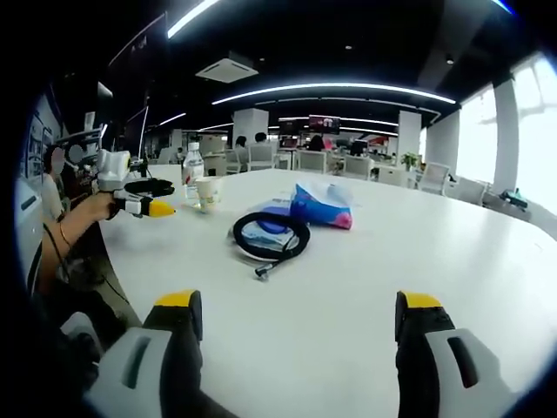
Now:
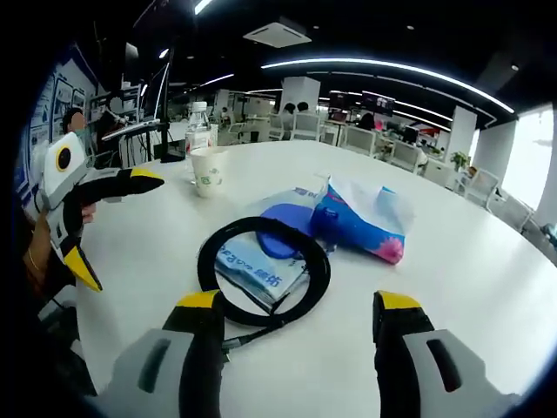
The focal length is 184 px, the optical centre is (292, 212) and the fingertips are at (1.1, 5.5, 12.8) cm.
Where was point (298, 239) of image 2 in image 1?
[285, 220]
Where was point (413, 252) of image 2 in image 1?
[362, 222]
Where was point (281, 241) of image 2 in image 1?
[275, 223]
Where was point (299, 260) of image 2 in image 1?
[289, 232]
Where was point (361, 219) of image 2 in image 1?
[320, 202]
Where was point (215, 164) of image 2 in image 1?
[216, 187]
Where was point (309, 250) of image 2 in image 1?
[294, 224]
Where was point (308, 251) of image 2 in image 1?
[294, 224]
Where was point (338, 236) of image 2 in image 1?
[309, 217]
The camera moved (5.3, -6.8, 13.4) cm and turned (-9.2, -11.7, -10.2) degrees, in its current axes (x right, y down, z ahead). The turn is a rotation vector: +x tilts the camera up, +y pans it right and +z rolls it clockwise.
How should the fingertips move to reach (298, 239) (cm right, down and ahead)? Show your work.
Same point in image 1: (285, 220)
Lens distortion: small
With the camera's turn undone = (285, 220) rotated by (9.2, 11.7, 10.2) degrees = (324, 192)
Parallax in y = 192 − 239 = -47 px
Pixels from centre = 192 − 212 = -20 px
Depth = (focal length × move down − pixels from centre × move ahead) ÷ parallax = (184 × (-6.8) − (-20) × 13.4) ÷ (-47) = (-1251.2 − (-268)) ÷ (-47) = -983.2 ÷ (-47) = 20.9 cm
Right of the camera ≈ 0.6 cm
Down from the camera ≈ 3.2 cm
Offset = (right, down, depth) − fingertips = (0.6, 3.2, 20.9) − (1.1, 5.5, 12.8) = (-0.5, -2.3, 8.1) cm
Between the fingers? no
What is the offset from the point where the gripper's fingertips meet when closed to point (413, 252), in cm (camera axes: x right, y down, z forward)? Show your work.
Same point in image 1: (362, 222)
Lens distortion: too large to triangulate
Estimated depth ≈ 24.4 cm
Right of the camera ≈ 19.4 cm
Down from the camera ≈ 6.4 cm
Offset = (right, down, depth) − fingertips = (19.4, 6.4, 24.4) − (1.1, 5.5, 12.8) = (18.3, 0.9, 11.6) cm
Between the fingers? no
